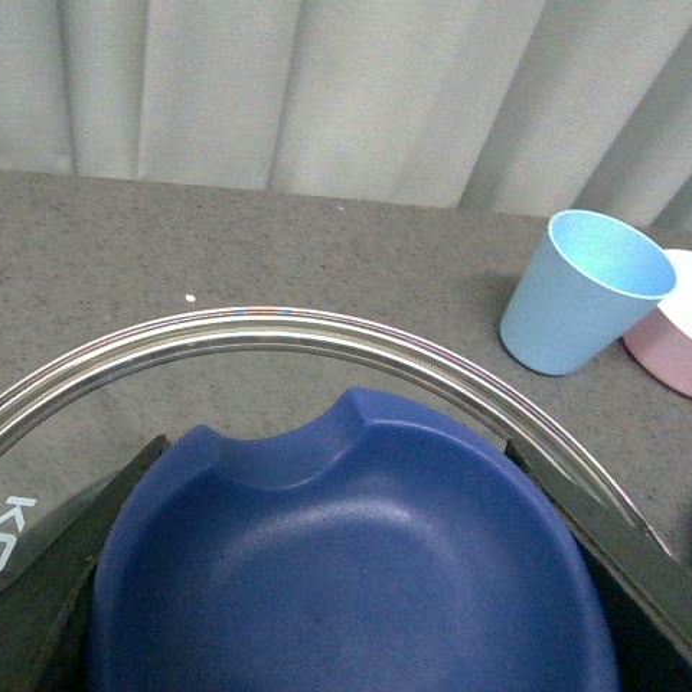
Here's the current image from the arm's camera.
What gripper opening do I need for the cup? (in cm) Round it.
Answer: 7
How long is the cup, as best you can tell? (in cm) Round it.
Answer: 10
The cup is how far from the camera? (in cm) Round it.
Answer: 30
